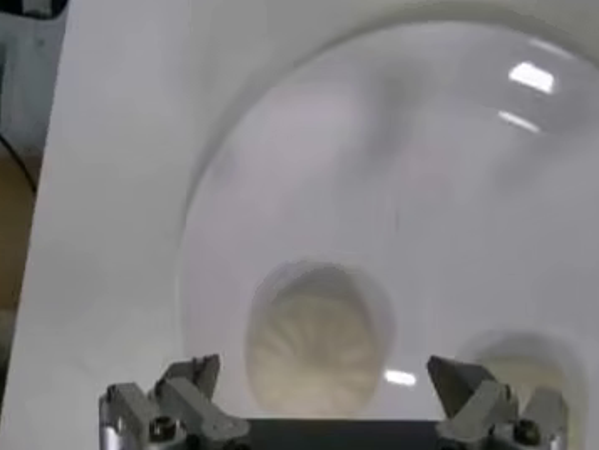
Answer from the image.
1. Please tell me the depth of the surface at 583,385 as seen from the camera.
0.339 m
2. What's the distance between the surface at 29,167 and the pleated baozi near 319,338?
0.854 m
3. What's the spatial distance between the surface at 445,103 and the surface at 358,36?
0.068 m
